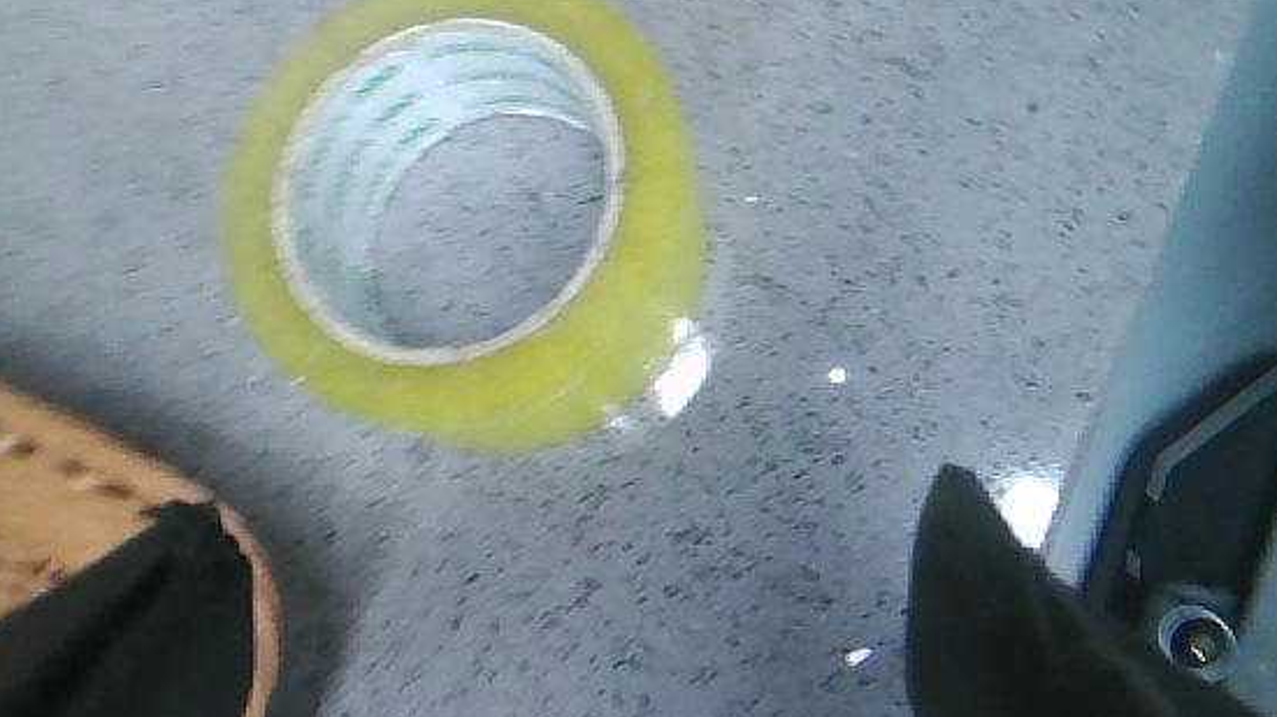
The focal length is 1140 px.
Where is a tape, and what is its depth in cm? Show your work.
Pixel: (449, 47)
Edges: (226, 207), (700, 207)
Apparent span = 700 − 226 = 474 px
Real span ≈ 11.1 cm
Depth = focal length × real span / apparent span = 1140 × 11.1 / 474 = 26.7 cm
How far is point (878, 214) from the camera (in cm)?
28.5
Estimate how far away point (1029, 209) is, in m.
0.277
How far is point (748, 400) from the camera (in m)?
0.281
